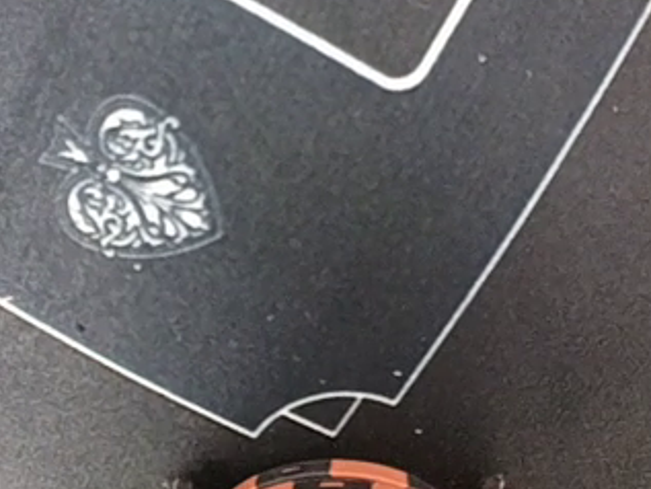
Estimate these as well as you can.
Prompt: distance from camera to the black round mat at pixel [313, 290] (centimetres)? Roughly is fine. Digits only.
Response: 9

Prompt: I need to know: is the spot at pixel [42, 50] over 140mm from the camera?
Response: No

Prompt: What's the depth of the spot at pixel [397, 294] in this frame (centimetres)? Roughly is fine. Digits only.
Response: 9

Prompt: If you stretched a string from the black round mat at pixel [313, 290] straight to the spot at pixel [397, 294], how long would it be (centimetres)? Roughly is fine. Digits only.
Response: 1

